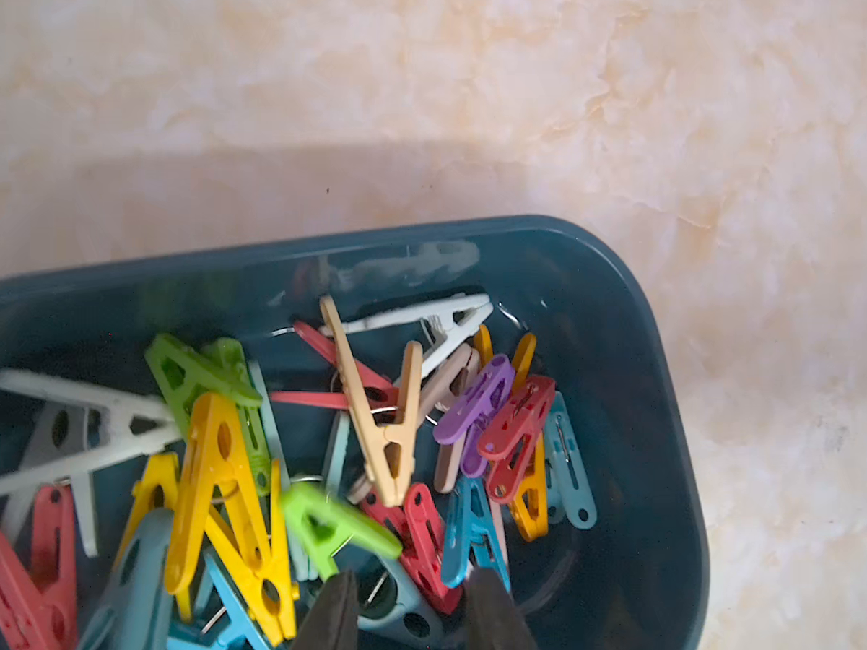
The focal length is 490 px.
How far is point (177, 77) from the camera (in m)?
0.20
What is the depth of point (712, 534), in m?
0.26
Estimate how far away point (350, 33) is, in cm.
23.1
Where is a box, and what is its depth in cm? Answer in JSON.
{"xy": [629, 438], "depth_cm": 20.6}
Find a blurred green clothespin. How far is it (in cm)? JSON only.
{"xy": [333, 528], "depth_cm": 17.6}
